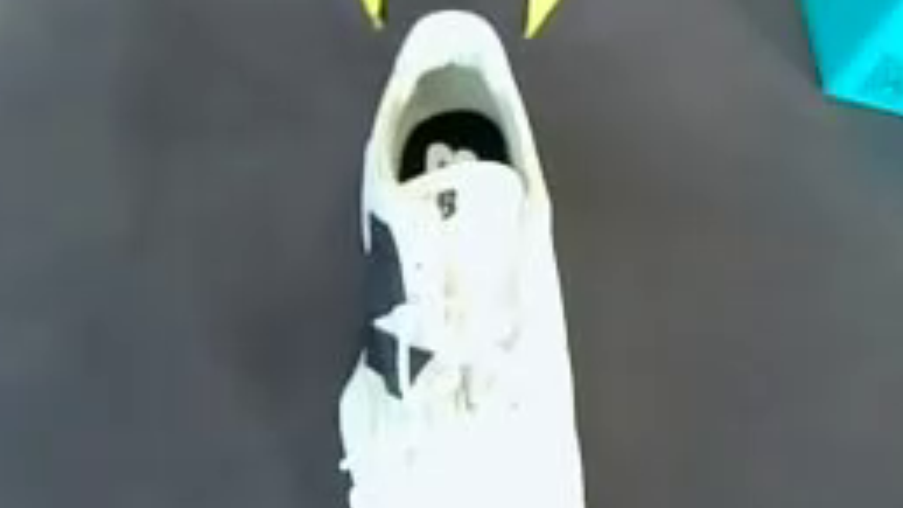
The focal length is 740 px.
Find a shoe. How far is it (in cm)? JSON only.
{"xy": [456, 422], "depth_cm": 29.6}
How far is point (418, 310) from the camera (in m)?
0.299
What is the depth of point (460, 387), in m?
0.299
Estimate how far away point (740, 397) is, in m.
0.408
